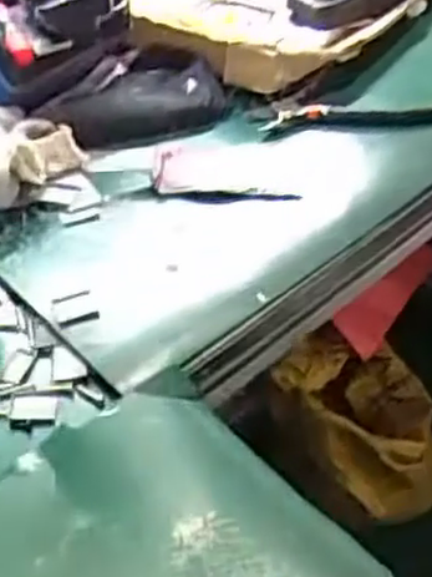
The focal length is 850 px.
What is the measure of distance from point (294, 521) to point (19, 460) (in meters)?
0.133

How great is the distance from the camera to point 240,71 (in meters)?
0.603

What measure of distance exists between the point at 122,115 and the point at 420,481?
2.534 feet

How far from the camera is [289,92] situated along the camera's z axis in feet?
2.009

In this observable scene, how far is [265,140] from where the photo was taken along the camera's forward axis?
58.9 centimetres

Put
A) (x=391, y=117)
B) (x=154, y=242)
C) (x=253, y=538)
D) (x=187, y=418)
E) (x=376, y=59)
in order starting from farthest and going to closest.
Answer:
(x=376, y=59), (x=391, y=117), (x=154, y=242), (x=187, y=418), (x=253, y=538)

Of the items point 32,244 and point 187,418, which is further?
point 32,244

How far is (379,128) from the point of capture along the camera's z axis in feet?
1.914

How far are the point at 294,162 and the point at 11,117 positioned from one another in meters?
0.197

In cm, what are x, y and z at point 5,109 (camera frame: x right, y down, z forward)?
(-14.6, -12.4, 57.8)

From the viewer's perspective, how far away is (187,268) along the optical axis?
1.652ft

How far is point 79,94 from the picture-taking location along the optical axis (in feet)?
2.024

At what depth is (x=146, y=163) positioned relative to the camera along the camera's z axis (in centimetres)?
57.9

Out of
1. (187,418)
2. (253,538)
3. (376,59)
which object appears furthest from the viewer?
(376,59)

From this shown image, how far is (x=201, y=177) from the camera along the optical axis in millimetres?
551

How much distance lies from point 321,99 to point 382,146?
69 millimetres

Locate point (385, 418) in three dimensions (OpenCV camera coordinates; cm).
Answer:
(23.1, 17.5, 120.3)

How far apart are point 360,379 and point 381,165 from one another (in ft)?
2.183

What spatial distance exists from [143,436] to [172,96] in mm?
287

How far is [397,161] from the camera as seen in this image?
0.560 meters

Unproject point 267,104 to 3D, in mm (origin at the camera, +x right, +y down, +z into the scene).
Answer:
(37, -133, 606)

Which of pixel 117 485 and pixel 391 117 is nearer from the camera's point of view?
pixel 117 485
